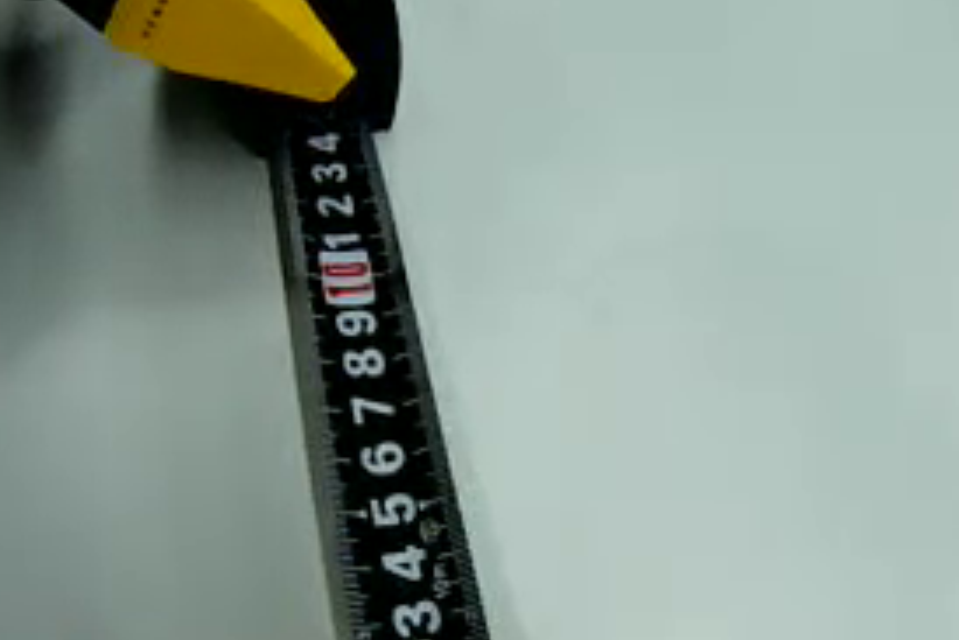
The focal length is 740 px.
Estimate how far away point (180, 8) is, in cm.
12.3
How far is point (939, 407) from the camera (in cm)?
15.1
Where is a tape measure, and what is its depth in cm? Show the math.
Position in the image: (397, 557)
Endpoints: (315, 479), (441, 450)
Span in pixels = √((441 - 315)² + (479 - 450)²) = 129 px
Actual span ≈ 2.2 cm
Depth = focal length · actual span / span in pixels = 740 · 2.2 / 129 = 12.6 cm
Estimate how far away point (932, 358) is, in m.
0.155
